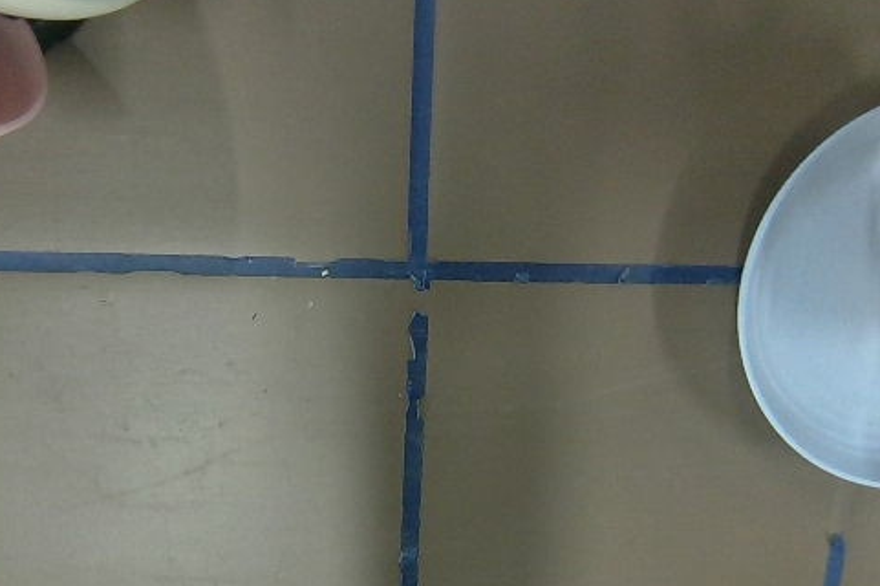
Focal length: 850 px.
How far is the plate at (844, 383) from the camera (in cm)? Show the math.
Actual size ≈ 16.9 cm
Edges: (816, 151), (853, 480)
Size in the image = √((853 - 816)² + (480 - 151)²) = 331 px
Depth = focal length × actual size / size in the image = 850 × 16.9 / 331 = 43.4 cm
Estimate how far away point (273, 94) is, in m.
0.410
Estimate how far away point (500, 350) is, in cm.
44.2
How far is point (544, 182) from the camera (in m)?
0.423
